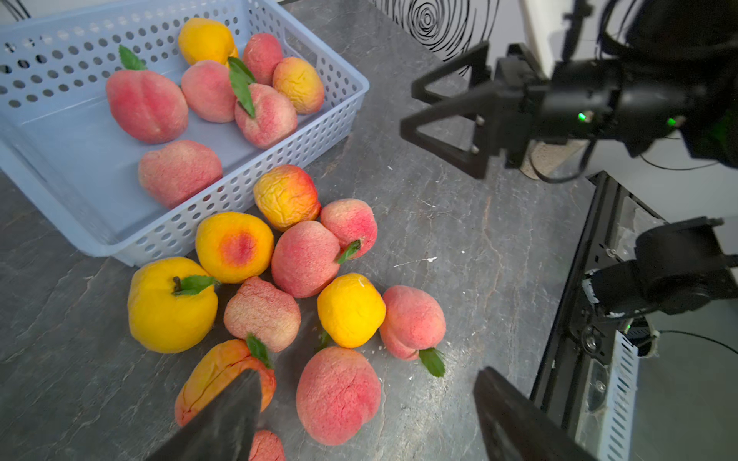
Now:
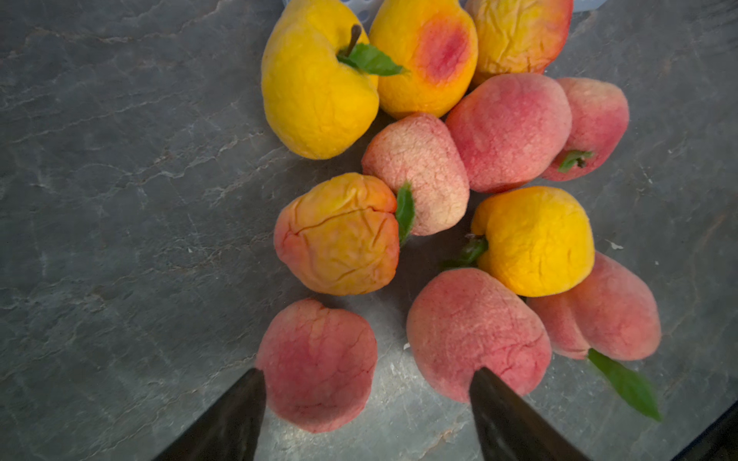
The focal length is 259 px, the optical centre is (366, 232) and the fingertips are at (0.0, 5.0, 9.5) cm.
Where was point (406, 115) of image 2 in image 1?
[243, 281]
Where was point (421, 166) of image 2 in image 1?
[252, 319]
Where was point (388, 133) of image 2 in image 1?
[228, 309]
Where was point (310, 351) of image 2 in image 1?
out of view
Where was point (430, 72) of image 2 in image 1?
[237, 262]
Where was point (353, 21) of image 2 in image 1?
[177, 266]
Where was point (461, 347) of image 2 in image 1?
[317, 412]
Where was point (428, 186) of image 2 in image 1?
[262, 327]
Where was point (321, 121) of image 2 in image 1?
[176, 335]
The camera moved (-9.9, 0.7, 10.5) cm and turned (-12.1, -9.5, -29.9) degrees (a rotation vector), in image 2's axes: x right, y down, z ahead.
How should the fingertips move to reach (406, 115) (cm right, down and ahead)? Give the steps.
Match in image 1: (243, 281)
Lens distortion: small
Without the rotation = (243, 281) rotated by (12.1, 9.5, 29.9) degrees = (296, 174)
Parallax in x = 296 − 406 = -110 px
Pixels from centre = 296 − 366 = -70 px
Depth = (focal length × move right − pixels from centre × move ahead) / parallax = (259 × (-9.9) − (-70) × 10.5) / (-110) = (-2564.1 − (-735)) / (-110) = -1829.1 / (-110) = 16.6 cm
Right of the camera ≈ 2.5 cm
Down from the camera ≈ -7.0 cm
Offset = (right, down, depth) − fingertips = (2.5, -7.0, 16.6) − (0.0, 5.0, 9.5) = (2.5, -12.0, 7.1) cm
Would the fingertips close on that exact spot? no
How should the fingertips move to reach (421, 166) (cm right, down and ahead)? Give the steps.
Match in image 1: (252, 319)
Lens distortion: small
Without the rotation = (252, 319) rotated by (12.1, 9.5, 29.9) degrees = (289, 209)
Parallax in x = 289 − 421 = -132 px
Pixels from centre = 289 − 366 = -77 px
Depth = (focal length × move right − pixels from centre × move ahead) / parallax = (259 × (-9.9) − (-77) × 10.5) / (-132) = (-2564.1 − (-808.5)) / (-132) = -1755.6 / (-132) = 13.3 cm
Right of the camera ≈ 2.8 cm
Down from the camera ≈ -3.2 cm
Offset = (right, down, depth) − fingertips = (2.8, -3.2, 13.3) − (0.0, 5.0, 9.5) = (2.8, -8.2, 3.8) cm
Would the fingertips close on that exact spot? no
